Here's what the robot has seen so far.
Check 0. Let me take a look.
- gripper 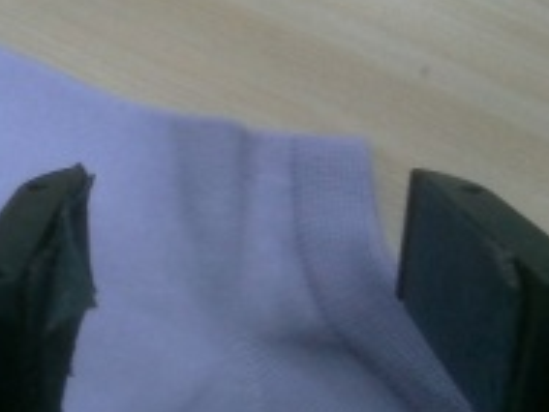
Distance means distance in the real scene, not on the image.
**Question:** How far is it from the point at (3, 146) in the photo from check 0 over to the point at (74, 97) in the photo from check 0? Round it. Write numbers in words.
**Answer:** Two centimetres.

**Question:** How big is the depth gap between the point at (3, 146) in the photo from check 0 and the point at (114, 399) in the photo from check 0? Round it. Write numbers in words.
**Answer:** Two centimetres.

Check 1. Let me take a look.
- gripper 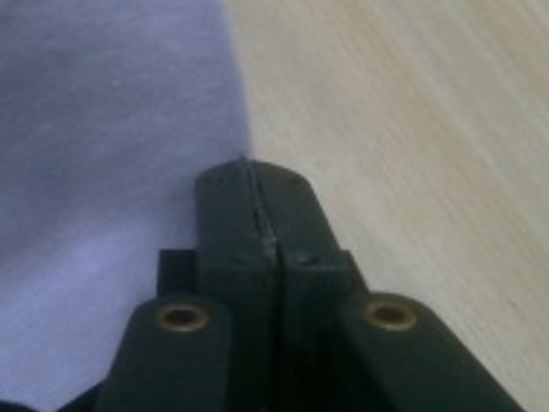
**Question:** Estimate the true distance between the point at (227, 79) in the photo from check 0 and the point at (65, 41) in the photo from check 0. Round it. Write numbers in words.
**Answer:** Five centimetres.

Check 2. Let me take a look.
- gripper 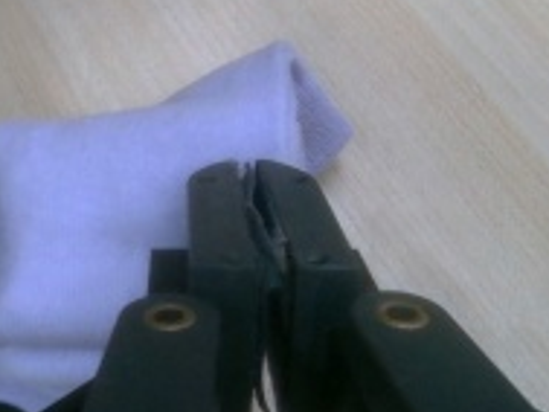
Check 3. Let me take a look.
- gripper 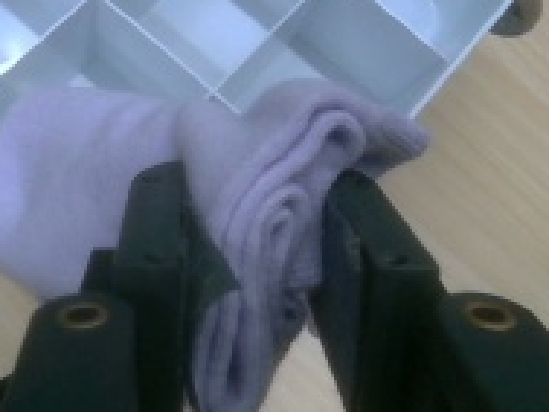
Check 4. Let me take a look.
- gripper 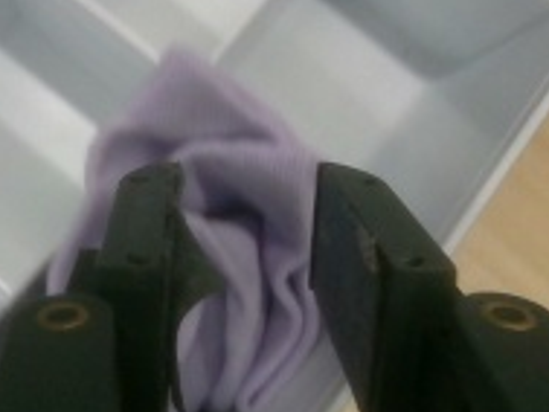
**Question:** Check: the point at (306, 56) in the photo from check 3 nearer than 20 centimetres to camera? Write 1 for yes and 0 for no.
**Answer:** 0

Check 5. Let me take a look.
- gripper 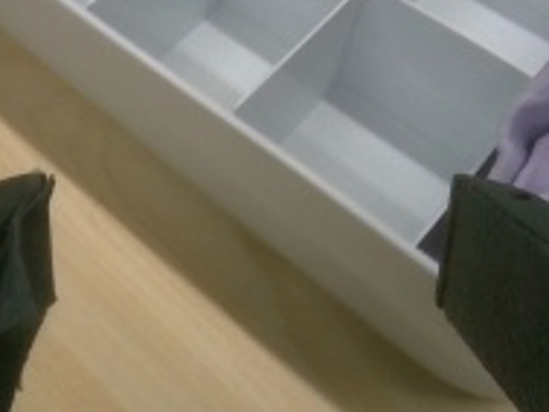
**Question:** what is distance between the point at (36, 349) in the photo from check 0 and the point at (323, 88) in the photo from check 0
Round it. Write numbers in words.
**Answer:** Twelve centimetres.

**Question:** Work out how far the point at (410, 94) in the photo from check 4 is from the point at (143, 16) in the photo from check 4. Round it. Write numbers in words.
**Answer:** Nine centimetres.

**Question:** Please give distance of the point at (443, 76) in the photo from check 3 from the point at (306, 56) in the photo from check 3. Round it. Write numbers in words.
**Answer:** Nine centimetres.

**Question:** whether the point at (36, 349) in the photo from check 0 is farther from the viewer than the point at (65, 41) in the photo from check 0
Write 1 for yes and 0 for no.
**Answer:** 0

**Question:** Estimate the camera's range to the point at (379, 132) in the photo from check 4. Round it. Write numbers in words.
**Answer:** Twenty-one centimetres.

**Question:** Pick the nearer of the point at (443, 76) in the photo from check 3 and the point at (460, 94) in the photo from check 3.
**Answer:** The point at (443, 76) in the photo from check 3.

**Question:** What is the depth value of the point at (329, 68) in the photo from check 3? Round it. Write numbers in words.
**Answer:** Thirty-one centimetres.

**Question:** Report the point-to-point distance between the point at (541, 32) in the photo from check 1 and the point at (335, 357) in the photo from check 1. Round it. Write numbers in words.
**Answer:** Ten centimetres.

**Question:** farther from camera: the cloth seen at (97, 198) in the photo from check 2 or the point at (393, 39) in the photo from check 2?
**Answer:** The point at (393, 39) in the photo from check 2.

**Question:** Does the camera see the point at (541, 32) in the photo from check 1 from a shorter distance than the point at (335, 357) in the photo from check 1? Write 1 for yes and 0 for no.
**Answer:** 0

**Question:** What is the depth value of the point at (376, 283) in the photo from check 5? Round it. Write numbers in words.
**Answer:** Seventeen centimetres.

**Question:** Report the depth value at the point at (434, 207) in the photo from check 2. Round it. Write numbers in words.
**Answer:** Fourteen centimetres.

